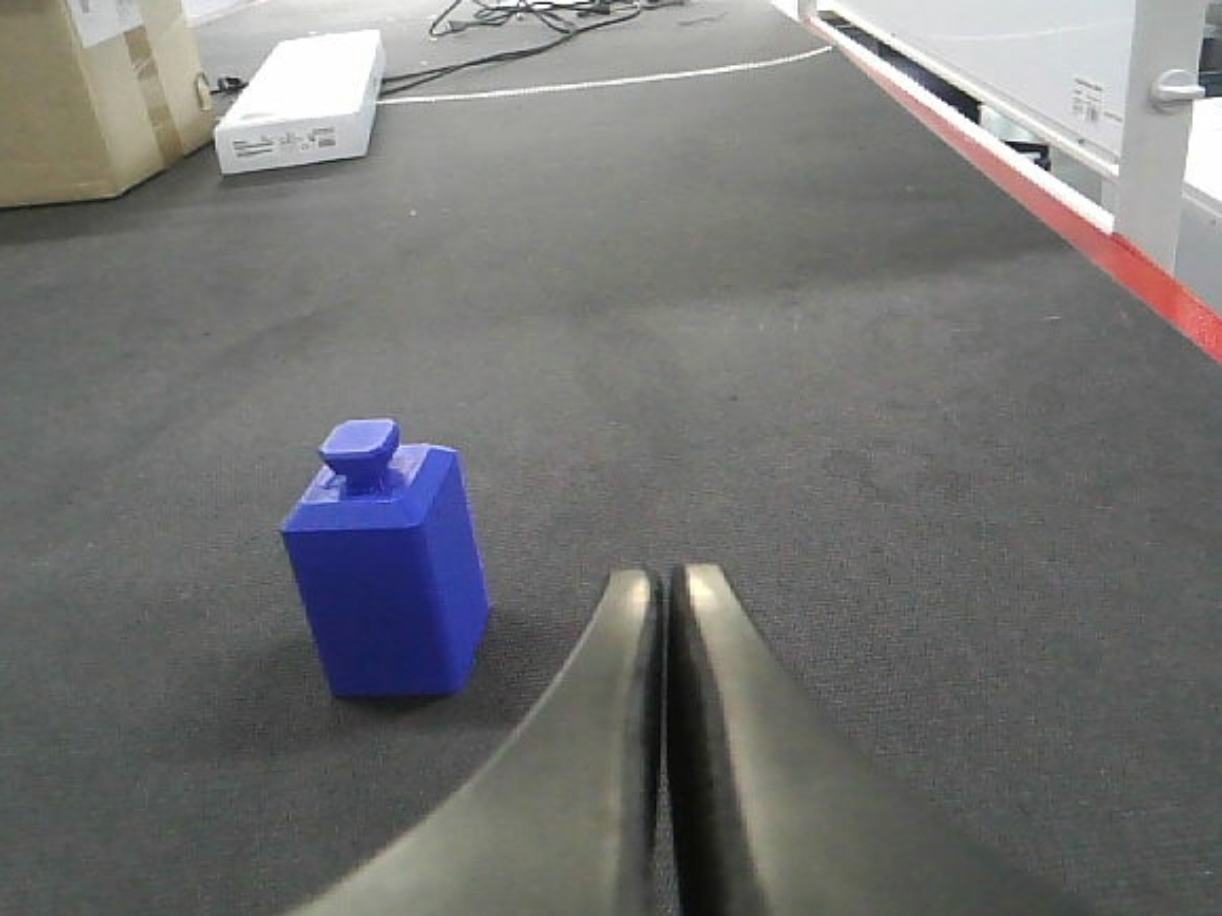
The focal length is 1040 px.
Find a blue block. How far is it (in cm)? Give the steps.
Position in the image: (383, 547)
Endpoints: (354, 420), (412, 692)
Apparent span = √((412 - 354)² + (692 - 420)²) = 278 px
Physical span ≈ 9.2 cm
Depth = focal length × physical span / apparent span = 1040 × 9.2 / 278 = 34.4 cm
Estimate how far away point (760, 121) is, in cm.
102.2
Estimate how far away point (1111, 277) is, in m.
0.604
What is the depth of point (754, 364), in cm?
54.9
